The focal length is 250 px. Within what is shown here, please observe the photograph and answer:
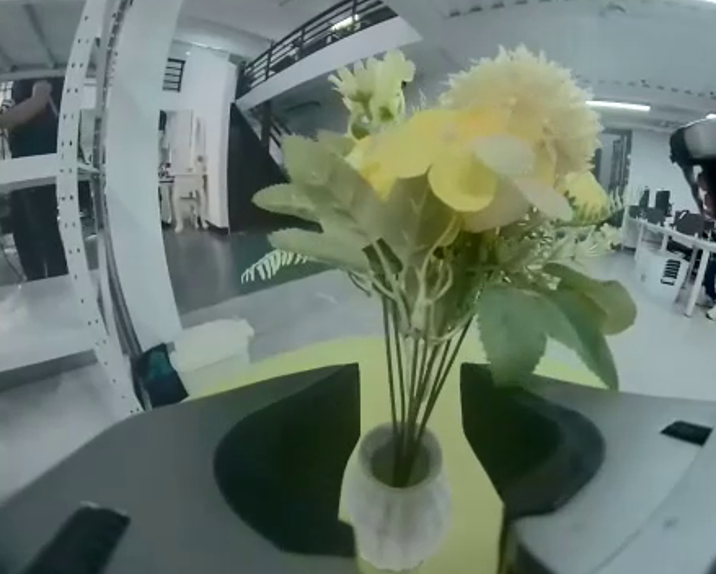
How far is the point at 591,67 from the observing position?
1.47m

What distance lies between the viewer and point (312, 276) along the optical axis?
1.88 metres

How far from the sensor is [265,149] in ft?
15.03

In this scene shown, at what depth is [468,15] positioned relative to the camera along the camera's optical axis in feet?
4.61

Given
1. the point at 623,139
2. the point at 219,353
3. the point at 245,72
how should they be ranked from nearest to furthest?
the point at 219,353
the point at 623,139
the point at 245,72

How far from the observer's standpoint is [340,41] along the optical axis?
2528 millimetres

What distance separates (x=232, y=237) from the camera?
115.12 inches

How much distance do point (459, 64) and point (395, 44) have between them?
989 millimetres

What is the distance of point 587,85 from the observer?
1.88 meters

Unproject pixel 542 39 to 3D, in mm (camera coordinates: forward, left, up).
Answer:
(1385, -1982, 2785)

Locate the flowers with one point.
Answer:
(460, 172)

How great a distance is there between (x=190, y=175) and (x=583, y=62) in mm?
5557

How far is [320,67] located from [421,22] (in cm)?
200.5

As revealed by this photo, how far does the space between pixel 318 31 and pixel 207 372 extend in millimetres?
5372

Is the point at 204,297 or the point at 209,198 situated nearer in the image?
the point at 204,297

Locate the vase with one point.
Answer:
[395,521]

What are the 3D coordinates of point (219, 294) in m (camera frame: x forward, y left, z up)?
(1.560, 0.890, -0.068)

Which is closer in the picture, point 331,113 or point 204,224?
point 204,224

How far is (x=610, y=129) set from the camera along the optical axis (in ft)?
9.47
